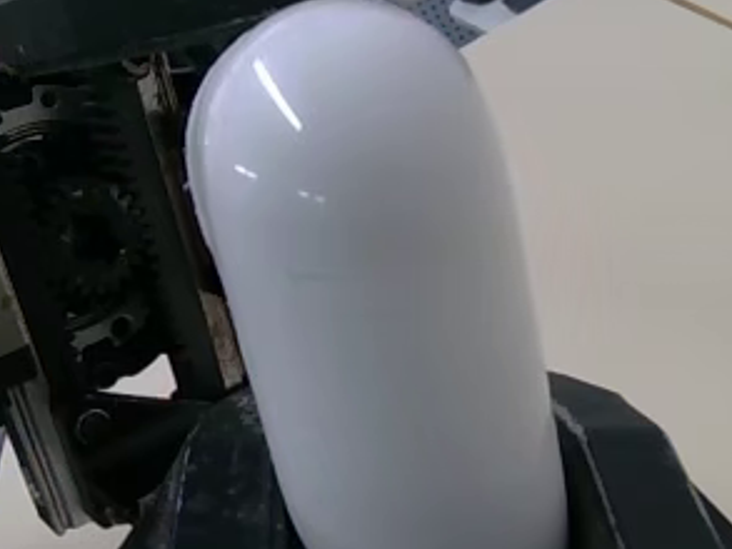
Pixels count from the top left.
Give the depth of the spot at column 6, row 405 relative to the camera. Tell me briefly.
The spot at column 6, row 405 lies at roughly 13.4 centimetres from the camera.

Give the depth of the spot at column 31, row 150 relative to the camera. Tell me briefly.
The spot at column 31, row 150 lies at roughly 12.8 centimetres from the camera.

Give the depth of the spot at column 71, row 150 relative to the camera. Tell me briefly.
The spot at column 71, row 150 lies at roughly 13.2 centimetres from the camera.

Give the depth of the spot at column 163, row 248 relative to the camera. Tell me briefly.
The spot at column 163, row 248 lies at roughly 13.4 centimetres from the camera.

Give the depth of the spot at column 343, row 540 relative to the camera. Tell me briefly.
The spot at column 343, row 540 lies at roughly 6.7 centimetres from the camera.

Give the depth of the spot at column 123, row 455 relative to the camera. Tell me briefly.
The spot at column 123, row 455 lies at roughly 13.2 centimetres from the camera.

